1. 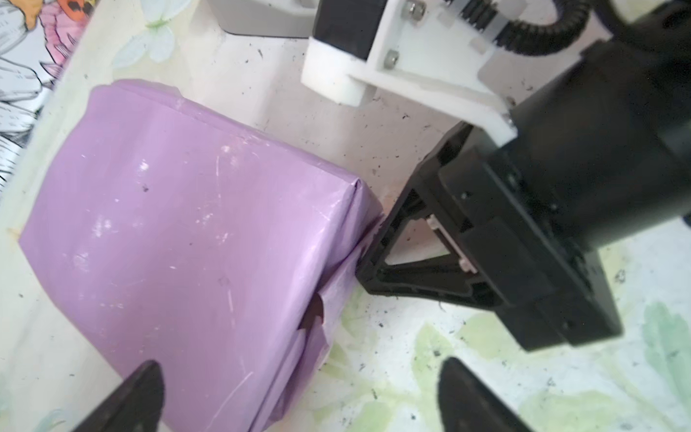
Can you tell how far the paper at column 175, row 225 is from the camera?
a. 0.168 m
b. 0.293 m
a
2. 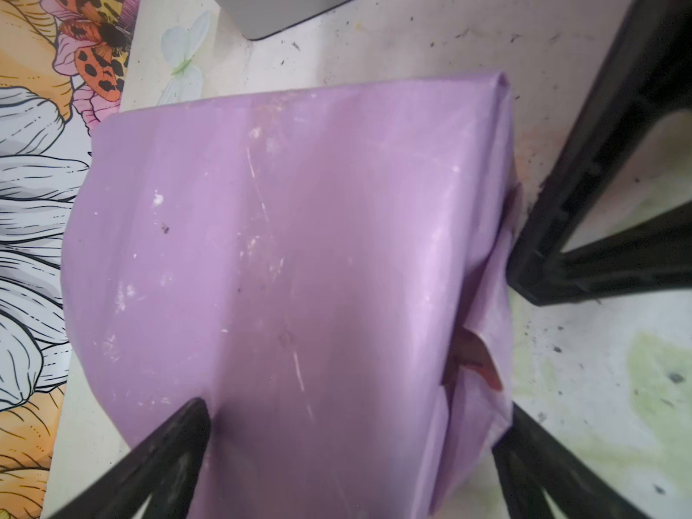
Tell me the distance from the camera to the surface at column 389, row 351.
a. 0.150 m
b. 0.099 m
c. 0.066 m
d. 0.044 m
c
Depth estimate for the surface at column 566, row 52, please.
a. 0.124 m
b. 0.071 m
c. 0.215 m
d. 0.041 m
a
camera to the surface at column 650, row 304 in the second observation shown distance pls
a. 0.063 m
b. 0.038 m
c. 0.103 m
c
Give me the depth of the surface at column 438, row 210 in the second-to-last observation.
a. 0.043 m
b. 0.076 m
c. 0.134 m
c
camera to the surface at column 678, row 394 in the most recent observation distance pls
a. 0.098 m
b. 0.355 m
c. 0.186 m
a
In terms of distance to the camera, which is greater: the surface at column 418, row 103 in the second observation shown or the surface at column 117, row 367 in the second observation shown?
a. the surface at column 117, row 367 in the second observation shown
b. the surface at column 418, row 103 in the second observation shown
a
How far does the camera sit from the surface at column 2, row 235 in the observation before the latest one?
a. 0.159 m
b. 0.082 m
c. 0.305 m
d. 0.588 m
c
